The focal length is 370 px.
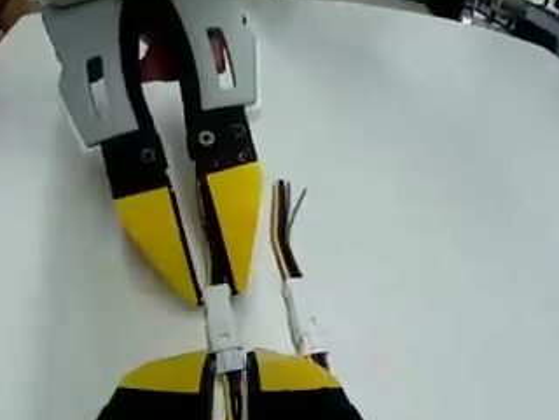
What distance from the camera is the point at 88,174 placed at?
185 millimetres

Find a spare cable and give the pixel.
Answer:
(294, 291)

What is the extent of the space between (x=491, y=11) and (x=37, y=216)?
598.2 centimetres

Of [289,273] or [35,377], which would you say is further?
[289,273]

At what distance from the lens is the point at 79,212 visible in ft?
0.546

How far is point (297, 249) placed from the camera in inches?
6.85

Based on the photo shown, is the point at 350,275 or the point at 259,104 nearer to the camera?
the point at 350,275

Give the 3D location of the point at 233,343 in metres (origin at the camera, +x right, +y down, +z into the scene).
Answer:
(-0.016, 0.050, 0.132)

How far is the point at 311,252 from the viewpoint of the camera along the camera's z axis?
6.86 inches

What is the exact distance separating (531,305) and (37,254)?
26.0 cm

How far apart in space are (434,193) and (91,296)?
20.0 cm

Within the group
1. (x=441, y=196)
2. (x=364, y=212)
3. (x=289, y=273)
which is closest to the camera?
(x=289, y=273)

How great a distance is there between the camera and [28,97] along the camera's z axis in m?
0.232

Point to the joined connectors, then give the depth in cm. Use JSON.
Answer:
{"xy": [220, 328], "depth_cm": 13.2}

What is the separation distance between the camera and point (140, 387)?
0.270ft

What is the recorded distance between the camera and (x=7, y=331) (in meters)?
0.116

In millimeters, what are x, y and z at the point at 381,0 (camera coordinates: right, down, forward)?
(1383, -2585, 4030)

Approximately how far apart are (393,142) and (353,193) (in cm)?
7.1

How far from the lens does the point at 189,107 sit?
0.136 m
